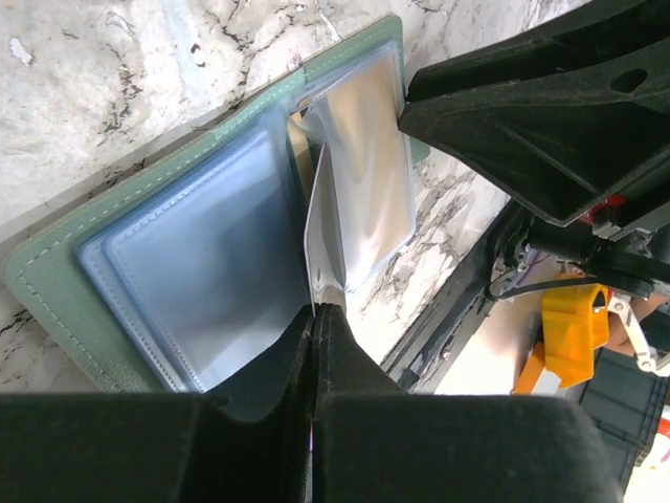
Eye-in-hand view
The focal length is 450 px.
Operator: the depth at the spot at pixel (662, 162), in cm? No need to be exact.
Robot: Approximately 15 cm.
Operator: Could you estimate how far the spot at pixel (639, 126) is from the camera, in cm? No need to be exact.
Robot: About 15 cm.
Operator: Which is the far one, the spot at pixel (378, 429) or the spot at pixel (137, 334)?
Robot: I think the spot at pixel (137, 334).
